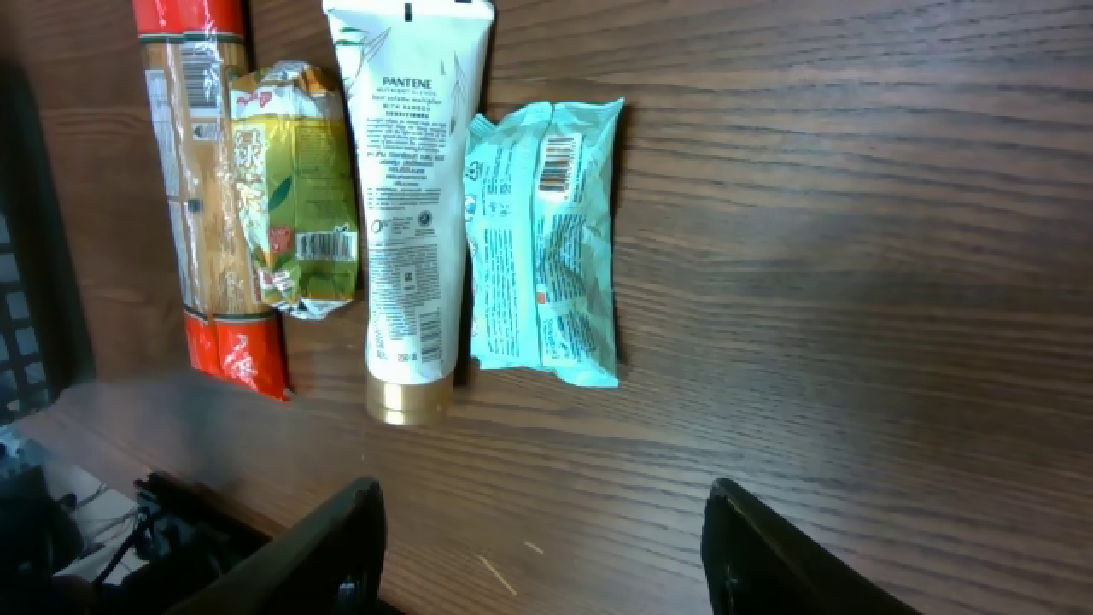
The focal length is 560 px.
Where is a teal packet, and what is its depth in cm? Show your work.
Location: (537, 176)
Edge pixels: (539, 370), (544, 103)
Span in pixels = sqrt((544 - 539)^2 + (370 - 103)^2) = 267 px
Real span: about 12.0 cm
Distance from the camera = focal length * real span / span in pixels = 560 * 12.0 / 267 = 25.2 cm
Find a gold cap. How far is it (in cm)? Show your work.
Location: (403, 404)
Edge pixels: (368, 398), (451, 398)
Span in pixels = 451 - 368 = 83 px
Real span: about 4.4 cm
Distance from the camera = focal length * real span / span in pixels = 560 * 4.4 / 83 = 29.7 cm
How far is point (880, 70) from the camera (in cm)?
19.3
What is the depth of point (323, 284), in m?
0.33
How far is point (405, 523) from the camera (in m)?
0.39
